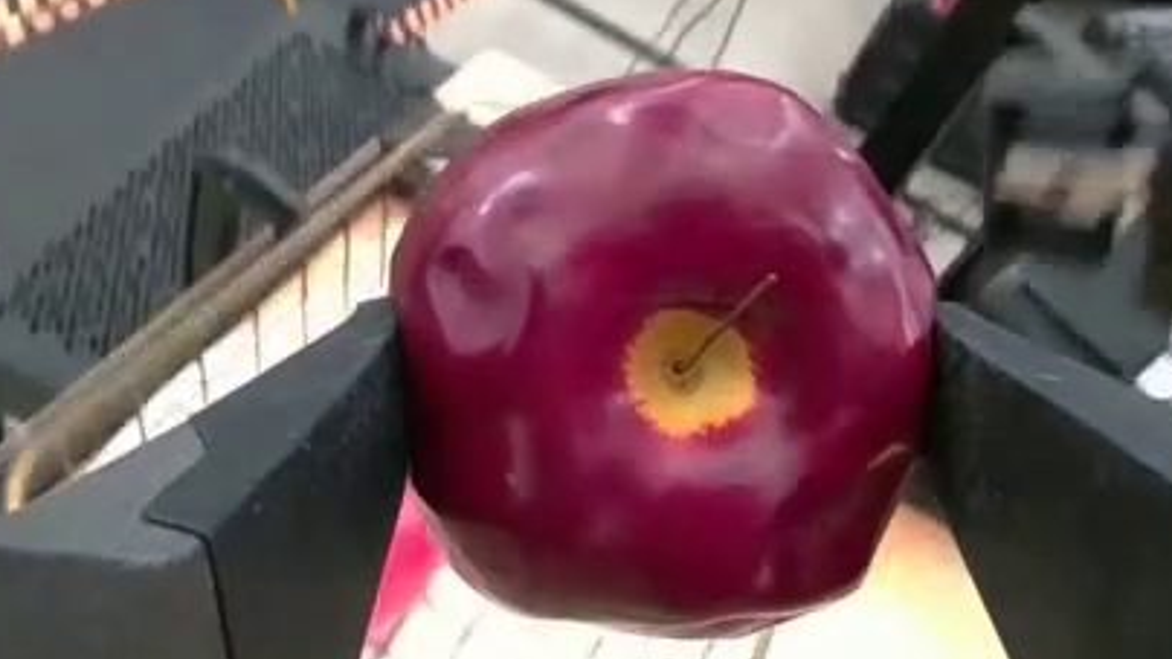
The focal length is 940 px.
Question: Planning a pinch grasp on the dark red apple: how wide is it? Round it.
Answer: 5 centimetres

